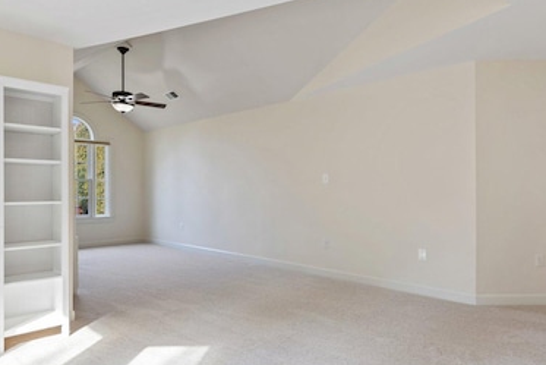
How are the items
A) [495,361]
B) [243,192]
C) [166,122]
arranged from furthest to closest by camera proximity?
[166,122]
[243,192]
[495,361]

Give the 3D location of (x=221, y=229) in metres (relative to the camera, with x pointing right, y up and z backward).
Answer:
(-0.92, -0.85, -7.32)

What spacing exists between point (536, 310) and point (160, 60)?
5.93 meters

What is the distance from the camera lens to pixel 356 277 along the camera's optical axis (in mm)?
5168

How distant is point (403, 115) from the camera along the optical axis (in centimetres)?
475

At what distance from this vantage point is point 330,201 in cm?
558

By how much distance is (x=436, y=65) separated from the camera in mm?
4397

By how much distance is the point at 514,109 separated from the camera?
13.7 feet

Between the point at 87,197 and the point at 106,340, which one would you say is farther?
the point at 87,197

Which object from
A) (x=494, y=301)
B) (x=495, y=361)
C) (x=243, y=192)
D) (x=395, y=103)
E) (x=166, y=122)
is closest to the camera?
(x=495, y=361)

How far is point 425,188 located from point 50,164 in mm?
3726

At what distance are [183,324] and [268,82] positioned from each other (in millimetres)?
3644

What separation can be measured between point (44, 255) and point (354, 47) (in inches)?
154

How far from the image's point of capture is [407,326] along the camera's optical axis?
3473 mm

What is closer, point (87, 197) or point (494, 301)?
point (494, 301)

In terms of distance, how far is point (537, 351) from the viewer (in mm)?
2883

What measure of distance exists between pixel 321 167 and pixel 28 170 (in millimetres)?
3535

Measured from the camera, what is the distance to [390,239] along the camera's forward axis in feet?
15.9

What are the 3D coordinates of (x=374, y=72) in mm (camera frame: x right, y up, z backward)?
(1171, 1263, -4785)

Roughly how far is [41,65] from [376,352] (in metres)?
3.50

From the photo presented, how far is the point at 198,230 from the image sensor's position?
782cm

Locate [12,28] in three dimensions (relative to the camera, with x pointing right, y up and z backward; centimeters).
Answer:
(-201, 118, -324)
